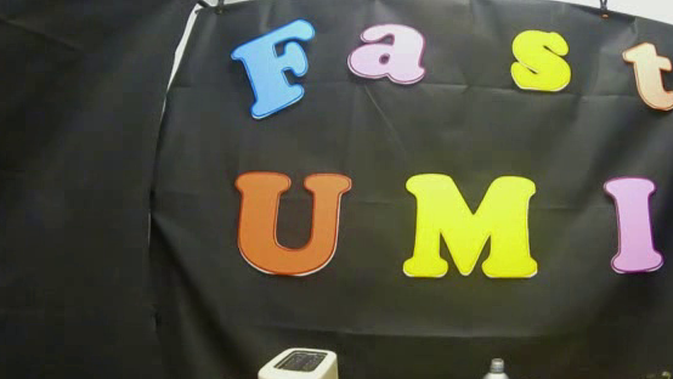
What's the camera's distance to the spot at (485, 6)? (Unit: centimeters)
Estimated at 102.2 centimeters.
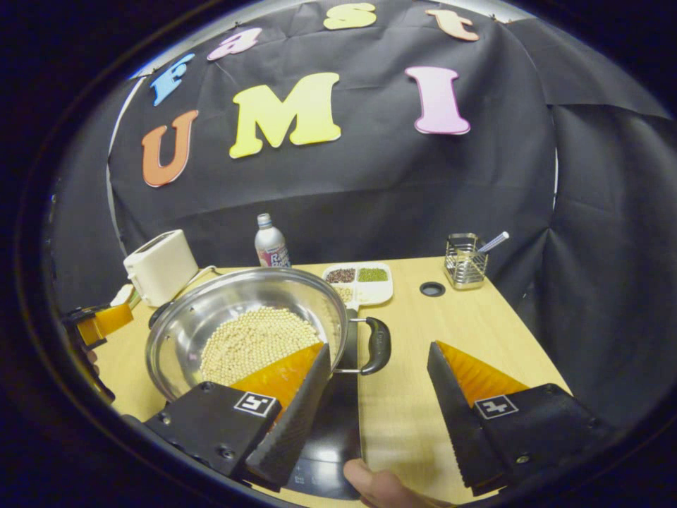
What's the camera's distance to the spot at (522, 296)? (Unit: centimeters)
Estimated at 69.8 centimeters.
